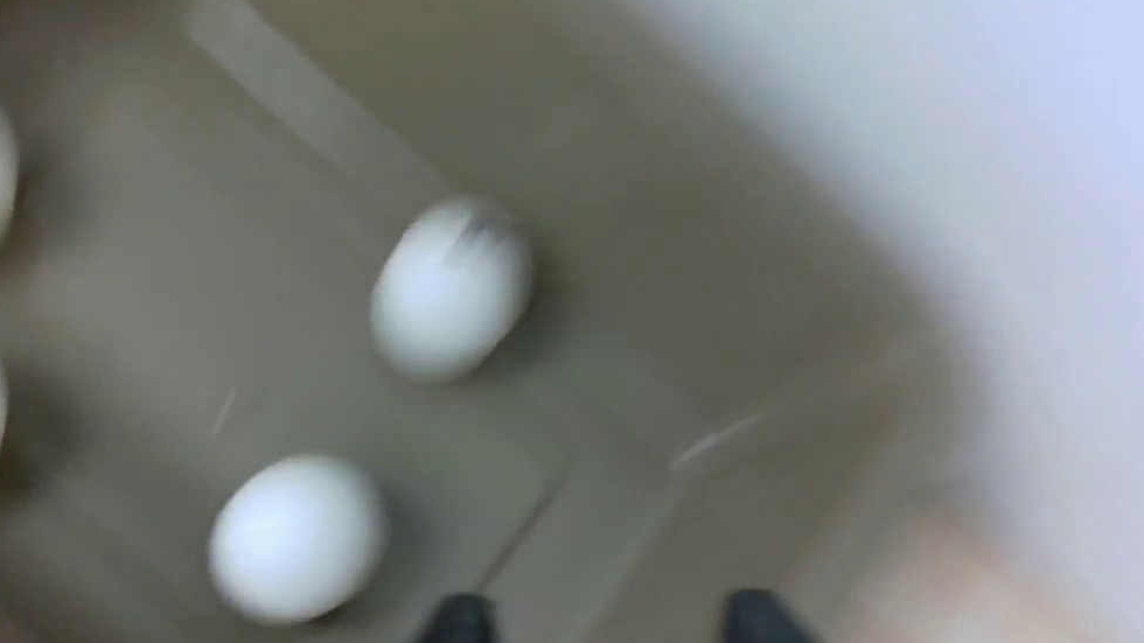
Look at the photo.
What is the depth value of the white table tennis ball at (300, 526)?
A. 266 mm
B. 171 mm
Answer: A
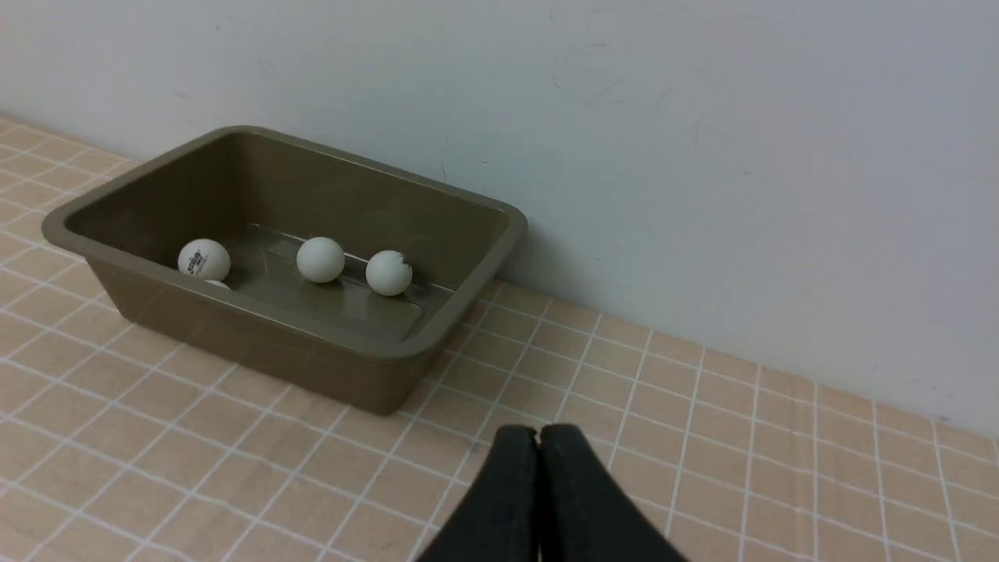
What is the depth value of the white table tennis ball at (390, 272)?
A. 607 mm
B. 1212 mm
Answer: A
